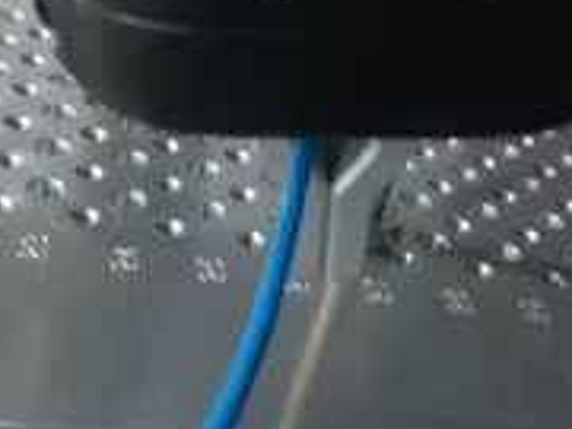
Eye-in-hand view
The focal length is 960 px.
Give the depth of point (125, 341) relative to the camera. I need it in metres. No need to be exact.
About 0.19 m

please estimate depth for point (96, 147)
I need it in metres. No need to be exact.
About 0.25 m

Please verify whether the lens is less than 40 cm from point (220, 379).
Yes

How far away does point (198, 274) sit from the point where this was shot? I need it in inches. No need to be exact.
About 8 in

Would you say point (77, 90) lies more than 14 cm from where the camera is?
Yes

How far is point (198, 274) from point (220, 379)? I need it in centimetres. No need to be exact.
About 3 cm

